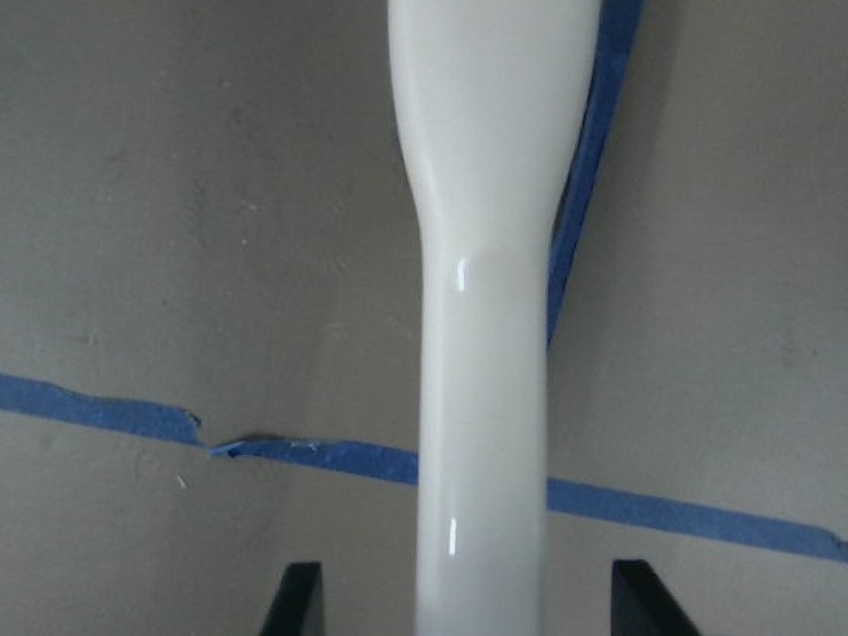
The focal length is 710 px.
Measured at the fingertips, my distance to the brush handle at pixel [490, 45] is 11.6 centimetres.
